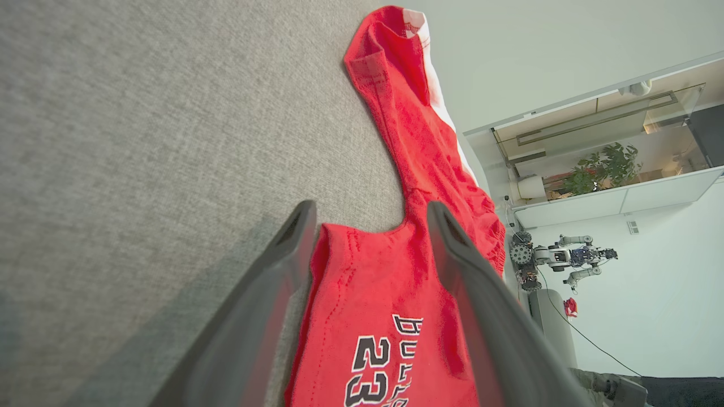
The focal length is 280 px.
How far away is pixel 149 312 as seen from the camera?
7.5 centimetres

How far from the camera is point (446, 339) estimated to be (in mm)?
197

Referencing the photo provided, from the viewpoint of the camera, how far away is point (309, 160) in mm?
130

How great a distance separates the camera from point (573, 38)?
0.61m

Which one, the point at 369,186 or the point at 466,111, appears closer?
the point at 369,186

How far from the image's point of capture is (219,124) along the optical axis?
97 mm

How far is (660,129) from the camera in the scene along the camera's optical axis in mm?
3549

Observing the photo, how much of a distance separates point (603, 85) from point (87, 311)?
102.1cm

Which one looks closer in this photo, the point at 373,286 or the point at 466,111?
the point at 373,286

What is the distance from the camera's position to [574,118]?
363.5cm

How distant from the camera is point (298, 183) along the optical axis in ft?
0.40

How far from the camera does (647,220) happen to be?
10.496ft

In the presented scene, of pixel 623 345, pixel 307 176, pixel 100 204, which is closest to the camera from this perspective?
pixel 100 204

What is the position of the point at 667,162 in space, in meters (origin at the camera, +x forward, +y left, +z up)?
(3.393, -3.936, 0.426)

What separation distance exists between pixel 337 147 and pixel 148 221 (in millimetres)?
93

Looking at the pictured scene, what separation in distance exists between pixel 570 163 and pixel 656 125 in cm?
111.6

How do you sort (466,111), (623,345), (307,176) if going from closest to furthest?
(307,176)
(466,111)
(623,345)

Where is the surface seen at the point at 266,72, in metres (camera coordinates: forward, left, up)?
(0.117, 0.042, 0.053)

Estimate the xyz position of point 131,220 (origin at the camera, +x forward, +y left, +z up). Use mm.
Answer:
(73, 64, -7)

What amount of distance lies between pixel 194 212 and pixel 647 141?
530.6cm

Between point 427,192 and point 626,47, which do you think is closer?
point 427,192

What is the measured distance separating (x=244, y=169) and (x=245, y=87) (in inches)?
1.32
